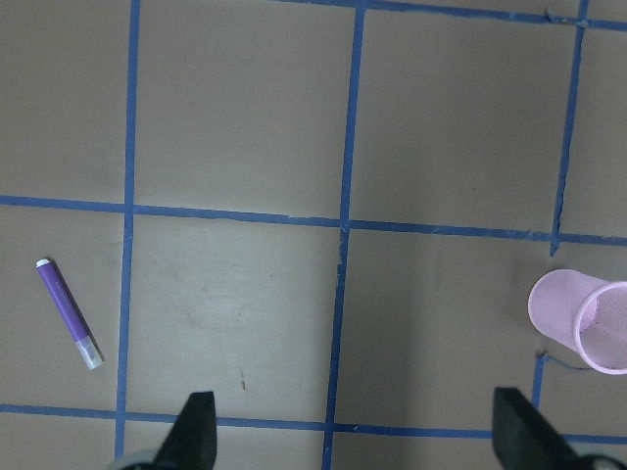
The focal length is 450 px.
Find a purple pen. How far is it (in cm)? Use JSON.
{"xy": [60, 294], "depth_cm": 50.3}
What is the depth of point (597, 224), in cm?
51.8
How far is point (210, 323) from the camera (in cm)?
51.7
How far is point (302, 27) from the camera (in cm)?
49.0
